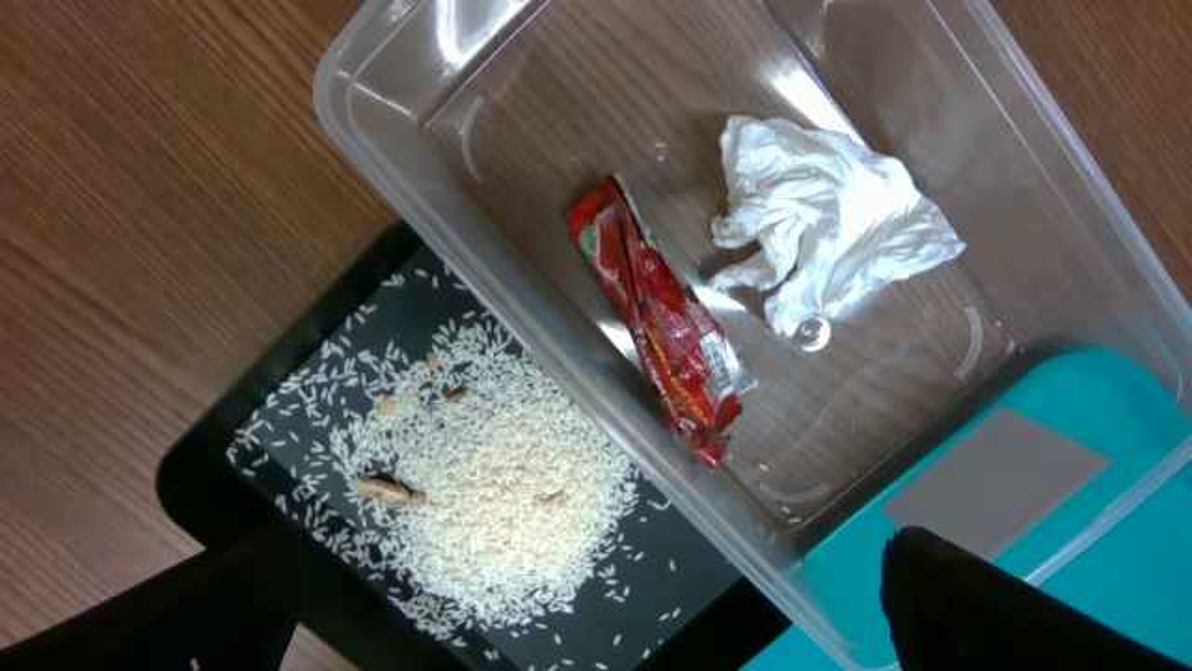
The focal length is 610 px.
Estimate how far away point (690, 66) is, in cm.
28.9
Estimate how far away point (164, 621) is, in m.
0.065
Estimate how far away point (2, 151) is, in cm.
27.7
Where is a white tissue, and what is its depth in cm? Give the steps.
Pixel: (839, 215)
Opposite edges: (829, 316), (848, 137)
Span in the image = √((848 − 829)² + (316 − 137)²) = 180 px
Real span ≈ 8.0 cm
Distance = focal length × real span / span in the image = 610 × 8.0 / 180 = 27.1 cm
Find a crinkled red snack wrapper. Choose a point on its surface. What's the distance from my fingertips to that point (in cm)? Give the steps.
Where the fingertips would meet: pixel (593, 552), depth ≈ 9.5 cm
Crinkled red snack wrapper: pixel (693, 369), depth ≈ 29.0 cm
Ahead = object depth − fingertip depth = 29.0 − 9.5 = 19.5 cm
Right of the fingertips ≈ 4.6 cm
Down from the fingertips ≈ -1.8 cm
Distance = √(ahead² + right² + down²) = √(19.5² + 4.6² + (-1.8)²) = 20.1 cm
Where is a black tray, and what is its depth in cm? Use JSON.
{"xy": [220, 494], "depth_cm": 29.9}
